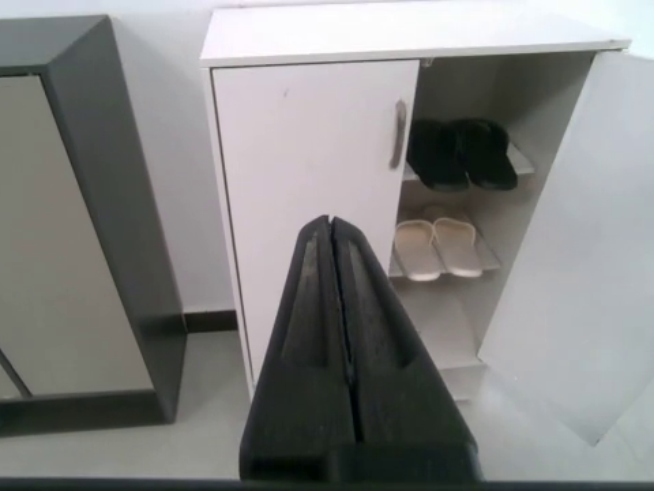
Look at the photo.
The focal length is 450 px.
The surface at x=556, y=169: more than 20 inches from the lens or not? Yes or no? Yes.
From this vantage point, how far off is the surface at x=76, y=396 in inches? Estimated at 32.0 inches.
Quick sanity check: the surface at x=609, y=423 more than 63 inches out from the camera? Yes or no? No.
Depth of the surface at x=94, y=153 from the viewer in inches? 23.2 inches.
